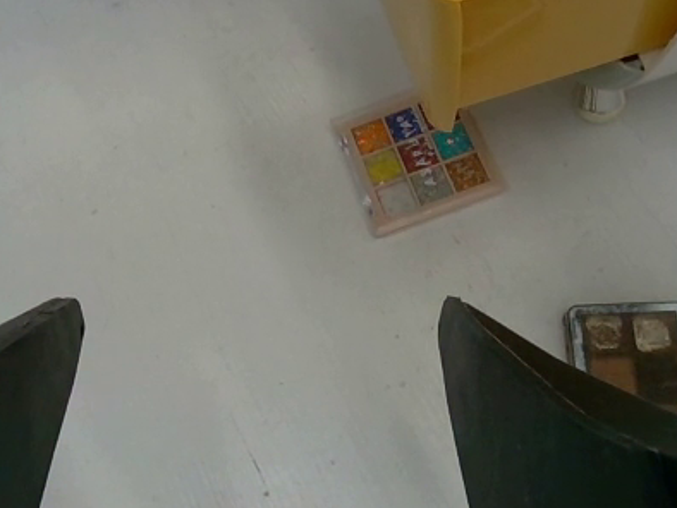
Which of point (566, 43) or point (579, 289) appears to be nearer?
point (566, 43)

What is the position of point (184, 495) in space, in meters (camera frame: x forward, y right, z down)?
(0.325, -0.075, 0.118)

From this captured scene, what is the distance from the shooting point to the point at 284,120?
38.0 cm

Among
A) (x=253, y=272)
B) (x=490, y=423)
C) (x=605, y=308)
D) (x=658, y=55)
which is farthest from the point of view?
(x=253, y=272)

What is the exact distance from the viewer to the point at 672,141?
0.346m

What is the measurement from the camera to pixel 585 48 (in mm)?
234

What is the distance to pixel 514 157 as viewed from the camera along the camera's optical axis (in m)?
0.355

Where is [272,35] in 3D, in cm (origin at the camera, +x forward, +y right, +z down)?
(39.9, -4.0, -13.1)

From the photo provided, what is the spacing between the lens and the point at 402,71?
37.9cm

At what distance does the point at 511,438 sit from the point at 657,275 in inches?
10.01

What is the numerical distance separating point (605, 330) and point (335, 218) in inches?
5.55

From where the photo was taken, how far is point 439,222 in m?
0.349

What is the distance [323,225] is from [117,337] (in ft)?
0.413

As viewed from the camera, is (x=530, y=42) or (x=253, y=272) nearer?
(x=530, y=42)

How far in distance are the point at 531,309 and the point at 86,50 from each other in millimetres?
309

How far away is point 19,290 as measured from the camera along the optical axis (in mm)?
371

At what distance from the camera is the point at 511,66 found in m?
0.231

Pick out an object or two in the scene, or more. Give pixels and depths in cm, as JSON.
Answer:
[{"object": "brown palette", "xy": [631, 350], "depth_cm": 31.4}, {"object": "colourful palette", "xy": [420, 165], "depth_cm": 35.6}, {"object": "bench", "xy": [81, 165], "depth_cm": 39.1}]
